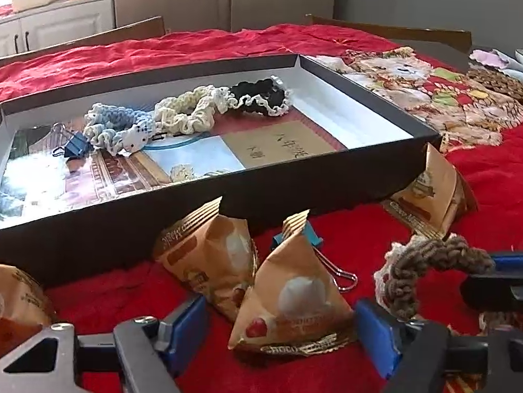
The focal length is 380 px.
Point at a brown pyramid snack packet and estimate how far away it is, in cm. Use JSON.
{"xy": [293, 311], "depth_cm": 14.3}
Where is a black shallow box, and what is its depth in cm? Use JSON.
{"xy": [52, 248], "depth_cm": 16.2}
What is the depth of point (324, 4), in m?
1.489
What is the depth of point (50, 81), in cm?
43.1
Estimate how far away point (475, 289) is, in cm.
16.0
